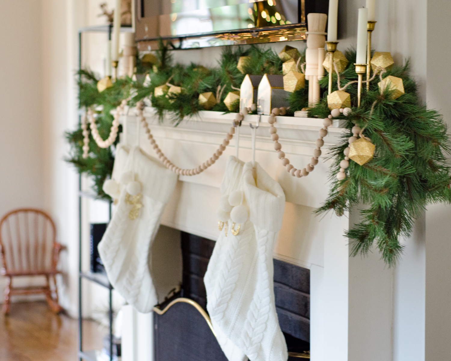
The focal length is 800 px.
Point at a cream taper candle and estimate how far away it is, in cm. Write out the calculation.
Position in the image: (361, 36)
Edge pixels: (360, 63), (363, 7)
Apparent span = sqrt((363 - 360)^2 + (63 - 7)^2) = 56 px
Actual span: about 12.5 cm
Distance from the camera = focal length * actual span / apparent span = 800 * 12.5 / 56 = 178.6 cm
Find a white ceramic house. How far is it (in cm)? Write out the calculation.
Position in the image: (271, 94)
Edge pixels: (265, 114), (276, 75)
Apparent span = sqrt((276 - 265)^2 + (114 - 75)^2) = 41 px
Actual span: about 10.4 cm
Distance from the camera = focal length * actual span / apparent span = 800 * 10.4 / 41 = 202.9 cm
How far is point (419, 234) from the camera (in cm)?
193.7
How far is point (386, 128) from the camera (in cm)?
178.2
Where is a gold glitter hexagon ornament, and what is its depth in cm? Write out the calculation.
Position in the image: (361, 151)
Edge pixels: (349, 158), (374, 144)
Apparent span = sqrt((374 - 349)^2 + (158 - 144)^2) = 29 px
Actual span: about 6.2 cm
Distance from the camera = focal length * actual span / apparent span = 800 * 6.2 / 29 = 171.0 cm
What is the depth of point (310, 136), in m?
2.00
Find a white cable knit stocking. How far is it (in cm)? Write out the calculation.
Position in the image: (136, 231)
Edge pixels: (127, 300), (148, 157)
Apparent span = sqrt((148 - 127)^2 + (300 - 157)^2) = 145 px
Actual span: about 46.8 cm
Distance from the camera = focal length * actual span / apparent span = 800 * 46.8 / 145 = 258.2 cm
